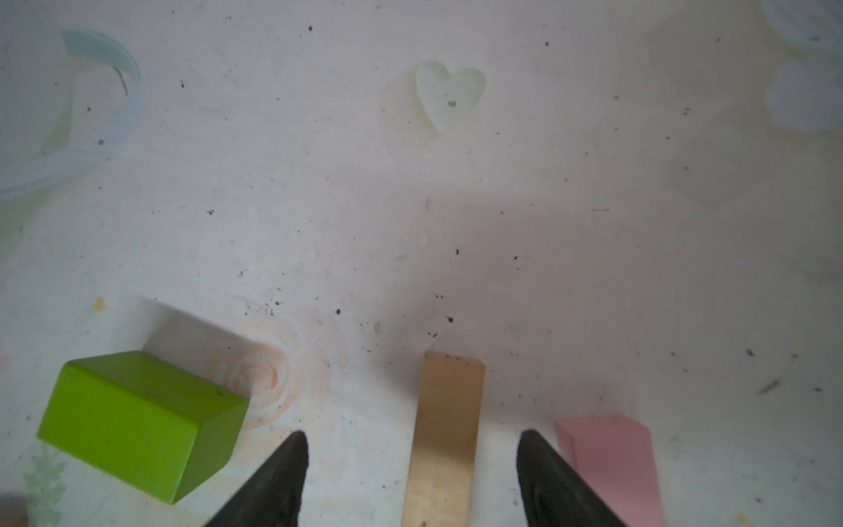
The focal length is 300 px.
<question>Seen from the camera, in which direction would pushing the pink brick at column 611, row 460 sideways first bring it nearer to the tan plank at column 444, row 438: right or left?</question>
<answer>left</answer>
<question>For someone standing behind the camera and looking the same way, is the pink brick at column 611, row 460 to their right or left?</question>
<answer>right</answer>
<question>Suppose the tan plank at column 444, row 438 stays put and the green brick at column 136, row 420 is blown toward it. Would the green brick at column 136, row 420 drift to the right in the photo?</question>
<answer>yes</answer>
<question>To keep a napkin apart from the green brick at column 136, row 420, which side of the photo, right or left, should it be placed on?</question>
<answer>right</answer>
